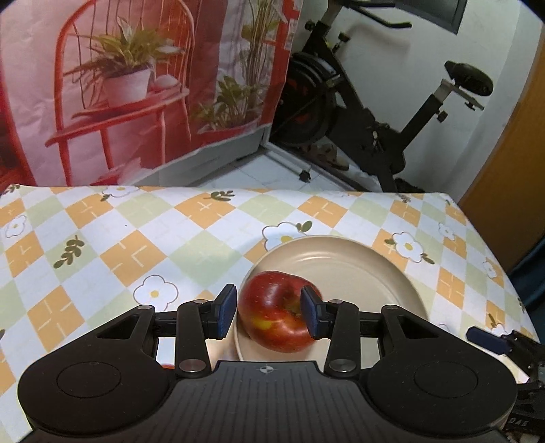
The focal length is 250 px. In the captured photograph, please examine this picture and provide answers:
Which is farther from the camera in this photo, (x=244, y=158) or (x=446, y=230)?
(x=244, y=158)

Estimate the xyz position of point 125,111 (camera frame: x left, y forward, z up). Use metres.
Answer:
(0.383, 0.558, 0.321)

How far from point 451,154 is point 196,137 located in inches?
47.70

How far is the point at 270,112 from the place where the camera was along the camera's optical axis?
3.599 ft

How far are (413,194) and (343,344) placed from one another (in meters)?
0.472

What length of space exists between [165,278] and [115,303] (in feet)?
0.186

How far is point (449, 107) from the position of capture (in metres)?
0.893

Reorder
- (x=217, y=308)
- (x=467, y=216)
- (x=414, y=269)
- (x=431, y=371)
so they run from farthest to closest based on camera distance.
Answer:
1. (x=467, y=216)
2. (x=414, y=269)
3. (x=217, y=308)
4. (x=431, y=371)

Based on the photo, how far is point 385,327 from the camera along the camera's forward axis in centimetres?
8.2

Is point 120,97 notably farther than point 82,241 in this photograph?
Yes

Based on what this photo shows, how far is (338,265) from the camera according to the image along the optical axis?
0.267 m

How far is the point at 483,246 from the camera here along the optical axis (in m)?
0.367

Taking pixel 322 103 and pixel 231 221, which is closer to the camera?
pixel 231 221

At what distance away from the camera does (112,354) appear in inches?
2.29

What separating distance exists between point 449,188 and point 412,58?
2.282 feet

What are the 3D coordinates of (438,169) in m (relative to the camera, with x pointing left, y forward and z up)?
(-0.909, 1.098, 0.322)

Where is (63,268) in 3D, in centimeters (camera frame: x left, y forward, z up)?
(22.0, 20.8, -4.1)

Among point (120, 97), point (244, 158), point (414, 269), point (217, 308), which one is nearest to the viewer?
point (217, 308)

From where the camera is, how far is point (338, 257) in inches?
10.63

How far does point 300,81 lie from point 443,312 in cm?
111.2

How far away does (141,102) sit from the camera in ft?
1.900

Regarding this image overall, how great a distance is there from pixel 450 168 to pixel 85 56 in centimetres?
153.6

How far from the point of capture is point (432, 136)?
1.034 metres
